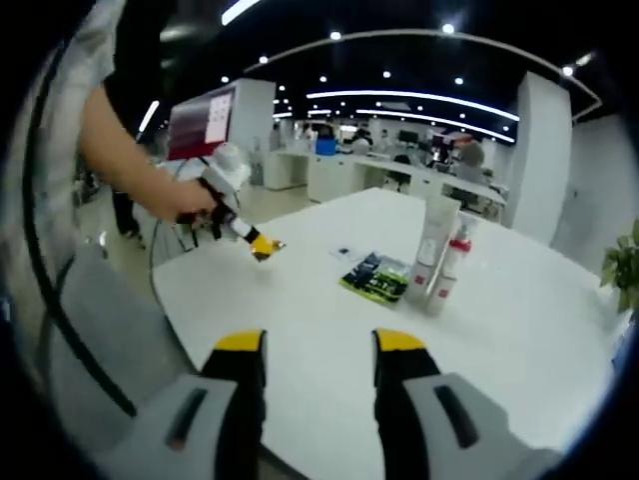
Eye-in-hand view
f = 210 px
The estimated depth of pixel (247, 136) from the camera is 401.8 cm.
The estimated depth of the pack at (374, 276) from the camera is 39.4 cm.
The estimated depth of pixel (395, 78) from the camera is 334.4 cm.
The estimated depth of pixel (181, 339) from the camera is 22.7 cm.
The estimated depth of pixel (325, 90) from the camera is 461.3 cm.
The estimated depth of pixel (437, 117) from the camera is 449.1 cm.
